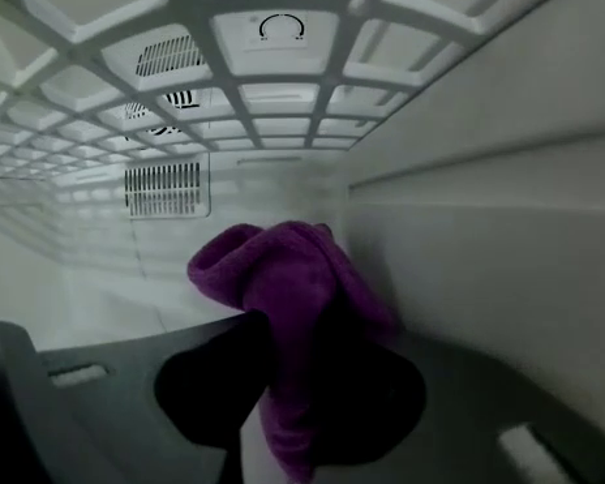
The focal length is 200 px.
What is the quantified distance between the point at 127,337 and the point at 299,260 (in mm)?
247

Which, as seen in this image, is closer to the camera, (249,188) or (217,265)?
(217,265)

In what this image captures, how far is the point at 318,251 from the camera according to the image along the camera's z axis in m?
0.095

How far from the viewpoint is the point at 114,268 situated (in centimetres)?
16.3

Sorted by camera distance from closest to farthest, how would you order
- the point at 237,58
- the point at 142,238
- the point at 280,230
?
the point at 280,230 → the point at 237,58 → the point at 142,238

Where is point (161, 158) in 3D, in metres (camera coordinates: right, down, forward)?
(-0.133, -0.076, 0.148)

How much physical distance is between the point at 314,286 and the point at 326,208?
0.094 m

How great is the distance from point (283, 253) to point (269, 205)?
0.274 ft

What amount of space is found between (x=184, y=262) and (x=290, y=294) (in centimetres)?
13.3

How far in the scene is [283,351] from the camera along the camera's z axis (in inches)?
3.66

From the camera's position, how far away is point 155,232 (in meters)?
0.162

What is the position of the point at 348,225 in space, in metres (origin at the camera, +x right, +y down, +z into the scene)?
(0.041, -0.015, 0.170)

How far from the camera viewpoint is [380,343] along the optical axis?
6.8 centimetres

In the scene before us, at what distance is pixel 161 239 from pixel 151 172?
65mm

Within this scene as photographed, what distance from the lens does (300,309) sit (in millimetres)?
90

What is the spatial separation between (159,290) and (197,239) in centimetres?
7.3

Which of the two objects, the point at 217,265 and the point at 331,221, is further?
the point at 331,221

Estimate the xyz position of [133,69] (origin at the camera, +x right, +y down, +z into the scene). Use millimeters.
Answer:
(-184, -183, 121)

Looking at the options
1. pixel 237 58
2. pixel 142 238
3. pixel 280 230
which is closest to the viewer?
pixel 280 230

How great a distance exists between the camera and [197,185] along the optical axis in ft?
0.515

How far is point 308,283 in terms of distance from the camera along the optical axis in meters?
0.090

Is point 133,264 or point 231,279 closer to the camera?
point 231,279

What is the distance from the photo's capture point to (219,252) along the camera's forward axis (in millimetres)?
103
